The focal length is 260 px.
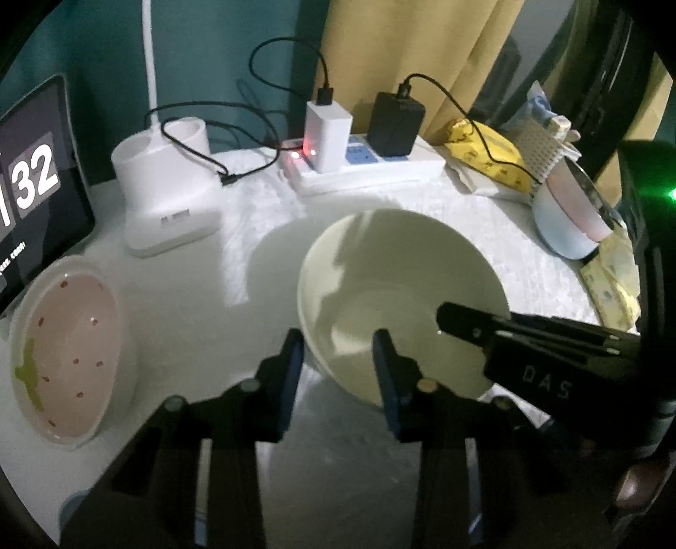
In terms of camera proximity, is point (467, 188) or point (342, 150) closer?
point (342, 150)

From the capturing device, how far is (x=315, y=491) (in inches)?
4.46

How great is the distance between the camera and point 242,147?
256mm

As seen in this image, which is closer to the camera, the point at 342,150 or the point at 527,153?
the point at 342,150

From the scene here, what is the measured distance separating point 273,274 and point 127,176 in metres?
0.156

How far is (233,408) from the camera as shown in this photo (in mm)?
64

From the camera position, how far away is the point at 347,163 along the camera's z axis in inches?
9.42

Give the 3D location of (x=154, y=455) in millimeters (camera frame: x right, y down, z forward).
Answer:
(-52, 52, 46)

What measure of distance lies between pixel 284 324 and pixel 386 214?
3.86 inches

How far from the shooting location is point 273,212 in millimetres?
224

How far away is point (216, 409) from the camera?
0.230ft

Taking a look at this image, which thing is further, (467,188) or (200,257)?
(467,188)

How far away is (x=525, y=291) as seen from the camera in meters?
0.222

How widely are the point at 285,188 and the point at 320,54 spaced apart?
144 millimetres

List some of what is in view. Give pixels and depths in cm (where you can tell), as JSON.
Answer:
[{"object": "clock tablet", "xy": [33, 190]}, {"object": "pale cream bowl", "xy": [402, 287], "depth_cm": 18.4}, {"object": "pink bowl", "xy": [68, 359]}, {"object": "power strip", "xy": [363, 168], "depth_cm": 24.3}]

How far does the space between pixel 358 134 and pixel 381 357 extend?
0.267 meters

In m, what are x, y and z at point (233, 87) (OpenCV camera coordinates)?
(-0.100, -0.182, 0.192)

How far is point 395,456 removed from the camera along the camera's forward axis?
5.20 inches
